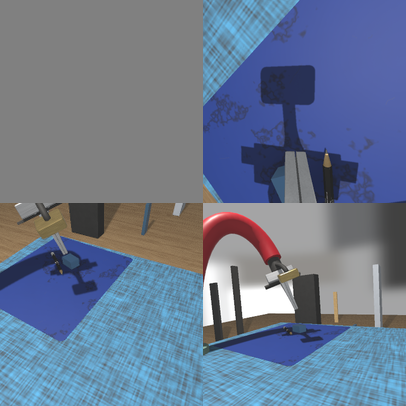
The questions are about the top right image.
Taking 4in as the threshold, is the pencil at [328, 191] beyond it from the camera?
Yes
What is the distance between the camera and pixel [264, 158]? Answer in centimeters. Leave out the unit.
22.3
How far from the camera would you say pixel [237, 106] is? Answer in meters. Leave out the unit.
0.217
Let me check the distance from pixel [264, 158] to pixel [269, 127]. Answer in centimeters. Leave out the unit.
4.7
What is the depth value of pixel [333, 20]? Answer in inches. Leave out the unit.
6.9
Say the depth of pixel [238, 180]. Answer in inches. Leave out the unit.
9.4
